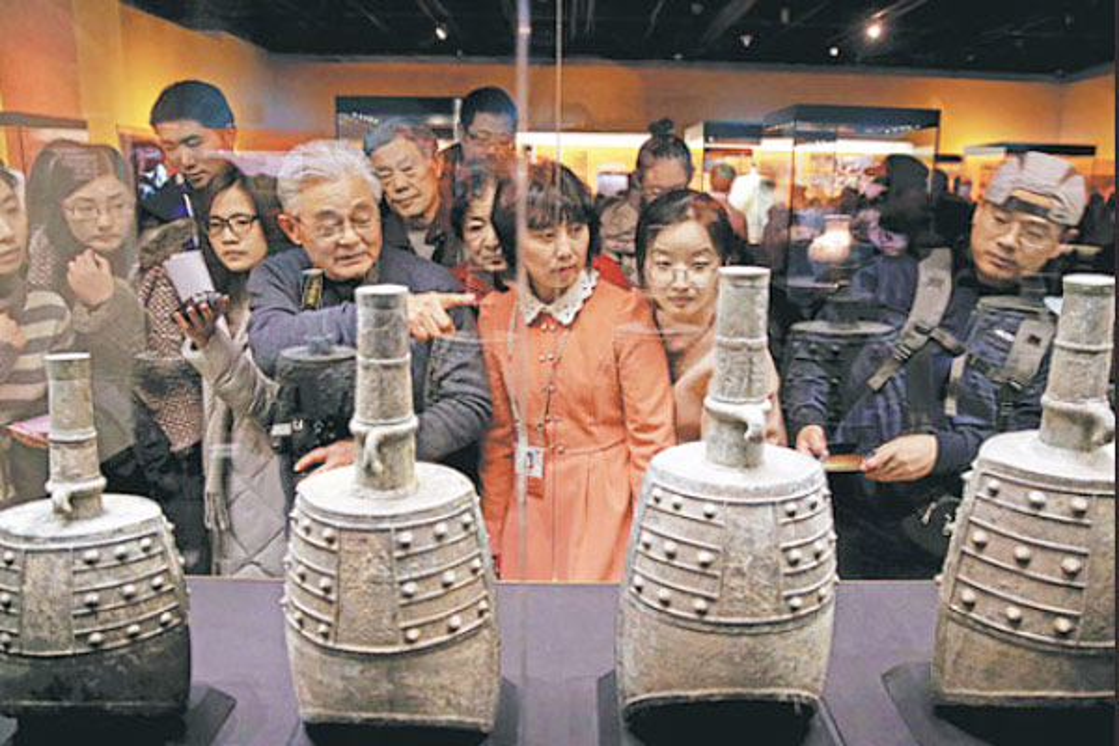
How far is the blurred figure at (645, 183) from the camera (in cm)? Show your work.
Edge pixels: (677, 133), (599, 272)
Physical span ≈ 35.3 cm
Span in pixels = √((677 − 599)² + (272 − 133)²) = 159 px
Focal length ≈ 820 px
Depth = focal length × physical span / span in pixels = 820 × 35.3 / 159 = 182.1 cm
